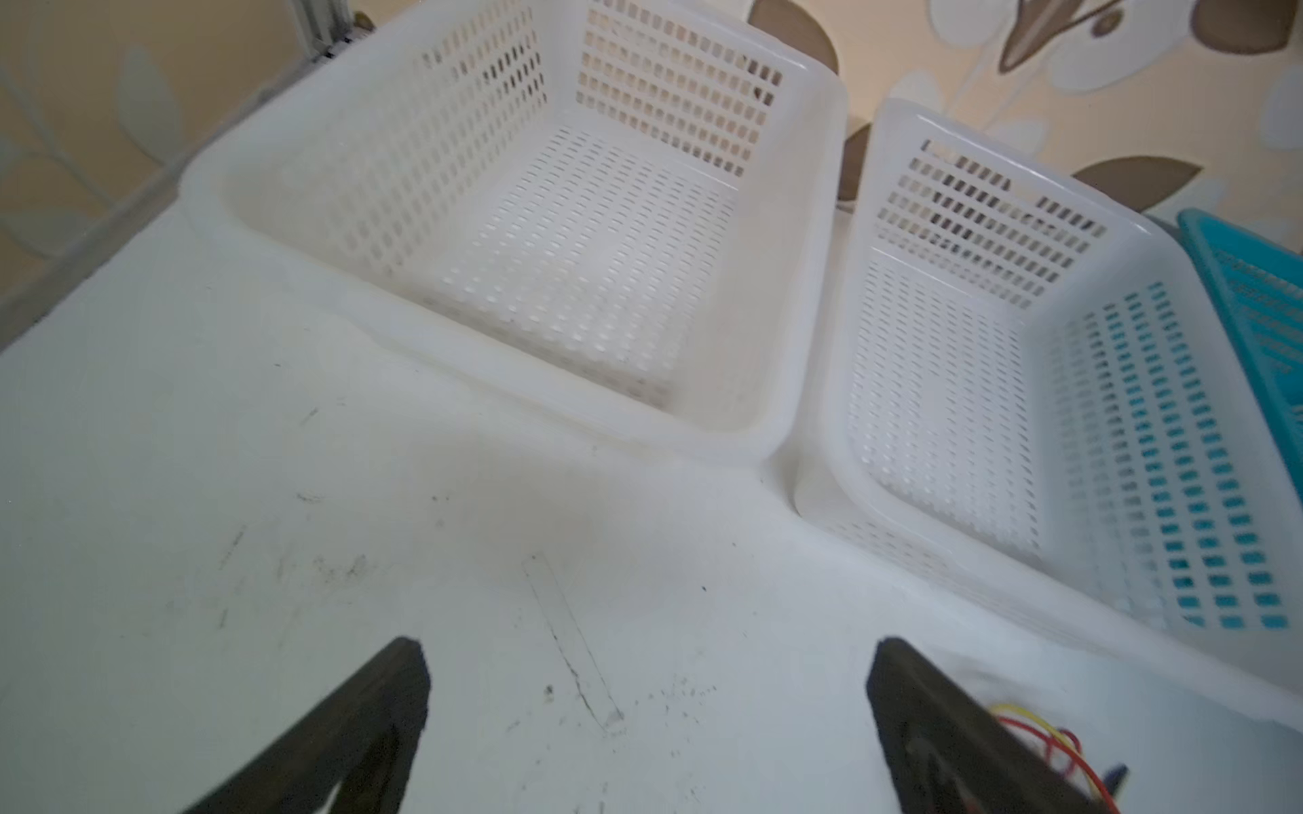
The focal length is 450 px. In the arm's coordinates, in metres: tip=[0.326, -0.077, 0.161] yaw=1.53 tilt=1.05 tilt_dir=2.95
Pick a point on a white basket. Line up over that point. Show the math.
White basket: at (545, 182)
Spot straight below the gripper: (565, 694)
Gap right in the image ≈ -0.050 m
Gap up in the image ≈ 0.337 m
Image right, in the arm's axes = (cos(yaw), sin(yaw)) = (cos(1.53), sin(1.53)) = (0.041, 0.999)
Image up, in the arm's axes = (-sin(yaw), cos(yaw)) = (-0.999, 0.041)
Move = gap right × image right + gap up × image up = -0.050 × (0.041, 0.999) + 0.337 × (-0.999, 0.041) = (-0.339, -0.036) m
New position = tip + move = (0.326, -0.077) + (-0.339, -0.036) = (-0.013, -0.113) m
Length of the move = √((-0.339)² + (-0.036)²) = 0.341 m
Already lined up (within 0.02 m)? 0.341 ≥ 0.02, so no
